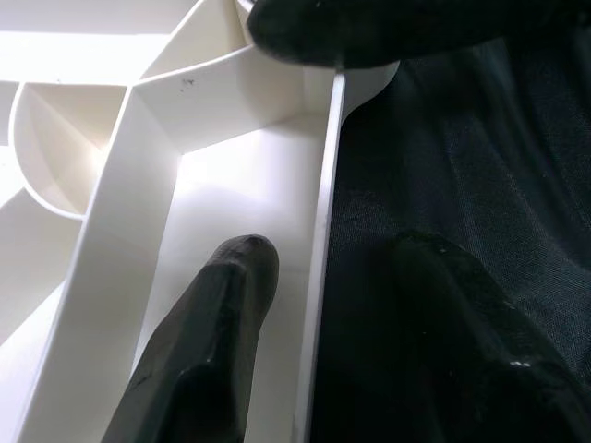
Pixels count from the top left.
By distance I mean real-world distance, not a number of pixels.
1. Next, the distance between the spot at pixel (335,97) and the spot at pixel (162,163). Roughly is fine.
7 cm.
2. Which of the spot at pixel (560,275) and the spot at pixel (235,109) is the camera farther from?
The spot at pixel (235,109).
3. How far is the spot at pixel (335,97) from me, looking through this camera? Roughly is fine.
8 cm.
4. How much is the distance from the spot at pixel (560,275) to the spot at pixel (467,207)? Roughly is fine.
3 cm.
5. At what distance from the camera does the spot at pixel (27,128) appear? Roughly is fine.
11 cm.
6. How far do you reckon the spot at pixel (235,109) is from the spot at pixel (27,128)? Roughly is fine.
6 cm.
